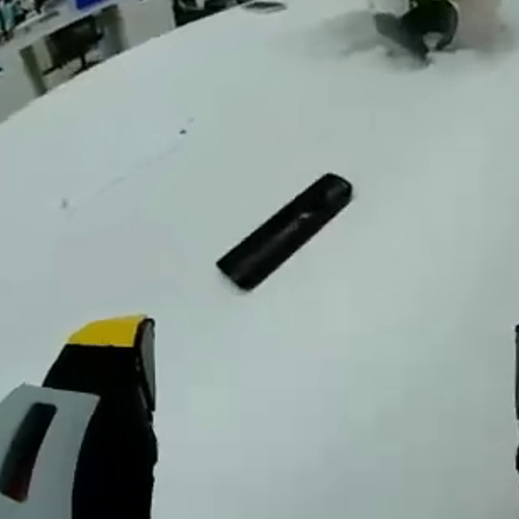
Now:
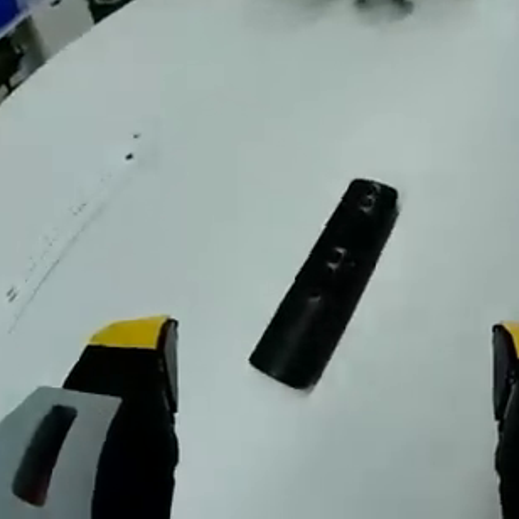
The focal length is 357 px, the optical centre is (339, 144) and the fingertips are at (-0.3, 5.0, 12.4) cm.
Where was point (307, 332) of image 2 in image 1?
[262, 254]
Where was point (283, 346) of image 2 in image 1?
[245, 260]
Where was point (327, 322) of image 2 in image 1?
[279, 252]
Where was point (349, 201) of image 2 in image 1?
[319, 185]
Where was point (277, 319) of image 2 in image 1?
[246, 242]
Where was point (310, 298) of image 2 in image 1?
[275, 235]
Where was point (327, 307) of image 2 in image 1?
[280, 243]
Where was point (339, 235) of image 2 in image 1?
[304, 203]
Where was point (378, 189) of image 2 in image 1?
[341, 183]
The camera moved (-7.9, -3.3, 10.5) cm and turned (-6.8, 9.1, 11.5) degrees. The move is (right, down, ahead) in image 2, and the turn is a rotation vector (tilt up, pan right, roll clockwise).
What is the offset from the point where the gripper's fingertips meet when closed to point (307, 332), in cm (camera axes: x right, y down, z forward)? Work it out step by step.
In image 1: (262, 254)
Lens distortion: too large to triangulate
Depth by eye: about 18.8 cm
Right of the camera: about -1.8 cm
Down from the camera: about 11.0 cm
From the fingertips = (right, down, depth) - fingertips = (-1.8, 11.0, 18.8) - (-0.3, 5.0, 12.4) = (-1.5, 6.0, 6.4) cm
Would closing now pinch that exact spot? no
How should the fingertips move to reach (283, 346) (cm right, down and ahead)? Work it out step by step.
In image 1: (245, 260)
Lens distortion: too large to triangulate
Depth by eye: about 18.3 cm
Right of the camera: about -3.2 cm
Down from the camera: about 11.8 cm
From the fingertips = (right, down, depth) - fingertips = (-3.2, 11.8, 18.3) - (-0.3, 5.0, 12.4) = (-2.9, 6.8, 5.9) cm
Would closing now pinch that exact spot? no
